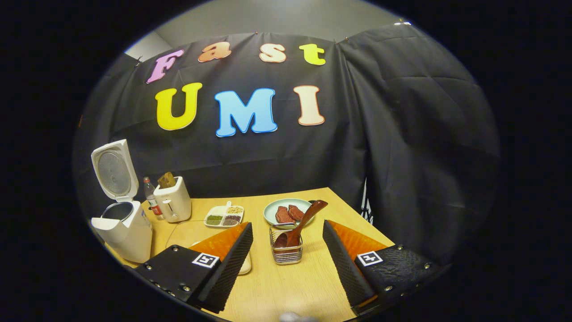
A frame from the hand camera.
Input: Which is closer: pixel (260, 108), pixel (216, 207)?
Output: pixel (216, 207)
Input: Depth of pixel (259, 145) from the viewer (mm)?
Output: 767
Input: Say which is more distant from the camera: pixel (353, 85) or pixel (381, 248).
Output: pixel (353, 85)
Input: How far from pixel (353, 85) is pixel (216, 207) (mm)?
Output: 1186
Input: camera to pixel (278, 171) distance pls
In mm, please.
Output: 807
